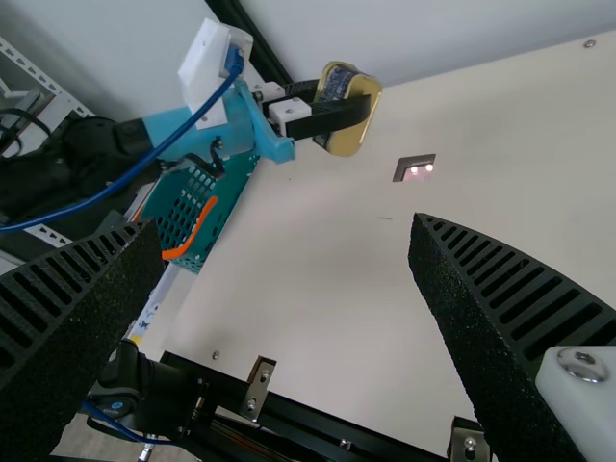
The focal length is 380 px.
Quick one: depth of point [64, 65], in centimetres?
Estimated at 120.1 centimetres.
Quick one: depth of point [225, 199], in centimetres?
Estimated at 80.0 centimetres.
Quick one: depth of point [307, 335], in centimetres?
Estimated at 53.0 centimetres.
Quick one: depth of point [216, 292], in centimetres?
Estimated at 69.3 centimetres.
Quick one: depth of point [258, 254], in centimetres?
Estimated at 68.5 centimetres.
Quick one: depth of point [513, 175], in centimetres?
Estimated at 49.3 centimetres.
